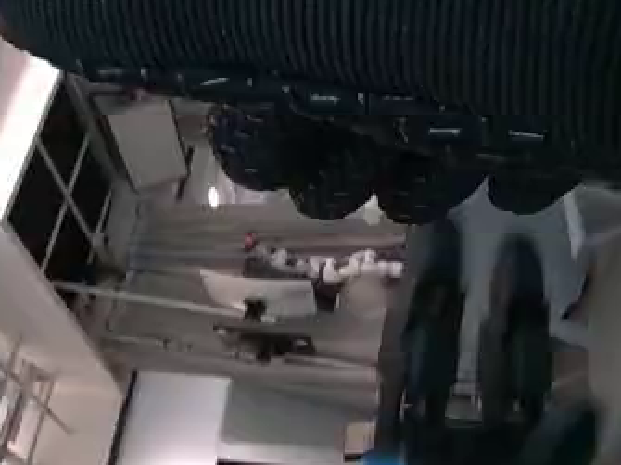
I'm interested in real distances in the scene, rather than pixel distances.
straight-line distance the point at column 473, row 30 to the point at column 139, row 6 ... 3.5 cm.
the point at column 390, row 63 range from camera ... 7.4 cm.
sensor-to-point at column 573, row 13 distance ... 6.5 cm.
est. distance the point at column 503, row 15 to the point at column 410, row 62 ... 1.0 cm.
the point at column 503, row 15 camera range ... 6.8 cm.
